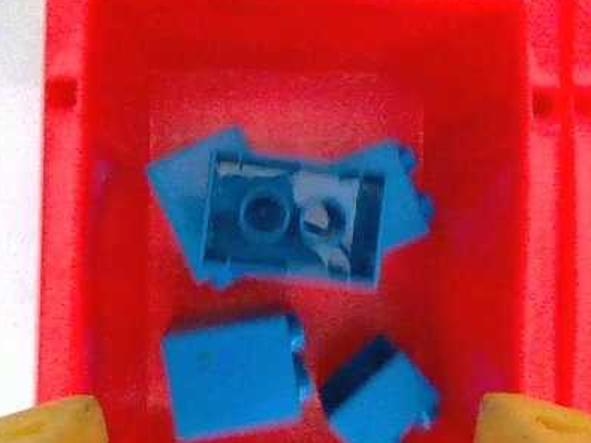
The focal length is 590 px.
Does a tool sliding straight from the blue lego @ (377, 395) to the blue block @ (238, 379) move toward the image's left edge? yes
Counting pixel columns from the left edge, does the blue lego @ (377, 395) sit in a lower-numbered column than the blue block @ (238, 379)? no
